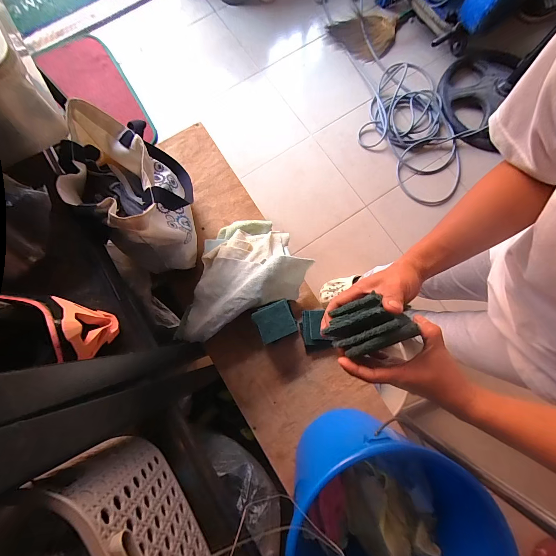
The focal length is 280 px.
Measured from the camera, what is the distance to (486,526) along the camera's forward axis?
1.368 ft

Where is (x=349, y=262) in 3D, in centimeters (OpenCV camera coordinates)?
(28.8, -6.4, 114.6)

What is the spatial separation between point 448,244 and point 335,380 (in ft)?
1.50

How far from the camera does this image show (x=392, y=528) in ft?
1.55

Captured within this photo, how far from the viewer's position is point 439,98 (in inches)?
49.95

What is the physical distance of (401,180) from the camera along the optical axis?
1.22 meters

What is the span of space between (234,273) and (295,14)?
1417 millimetres

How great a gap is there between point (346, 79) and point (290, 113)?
1.006 ft

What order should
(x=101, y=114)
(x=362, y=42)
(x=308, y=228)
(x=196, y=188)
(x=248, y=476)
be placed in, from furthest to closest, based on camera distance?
1. (x=362, y=42)
2. (x=308, y=228)
3. (x=196, y=188)
4. (x=248, y=476)
5. (x=101, y=114)

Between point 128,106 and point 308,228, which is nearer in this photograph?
point 308,228

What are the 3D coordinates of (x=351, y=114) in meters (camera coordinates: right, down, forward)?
(0.330, -0.733, 1.269)

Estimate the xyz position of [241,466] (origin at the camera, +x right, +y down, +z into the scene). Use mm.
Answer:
(-80, 414, 622)

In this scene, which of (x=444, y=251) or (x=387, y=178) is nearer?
(x=444, y=251)

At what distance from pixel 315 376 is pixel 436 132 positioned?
121.5cm

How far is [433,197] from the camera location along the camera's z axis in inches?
47.16

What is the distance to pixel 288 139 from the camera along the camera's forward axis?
1.50 m

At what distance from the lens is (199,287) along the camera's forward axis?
690 millimetres

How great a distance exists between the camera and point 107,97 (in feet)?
4.70

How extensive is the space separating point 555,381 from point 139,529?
0.58 m

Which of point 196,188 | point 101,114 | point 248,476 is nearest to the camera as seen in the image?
point 101,114

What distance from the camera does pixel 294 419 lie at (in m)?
0.68

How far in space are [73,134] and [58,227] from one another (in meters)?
0.19
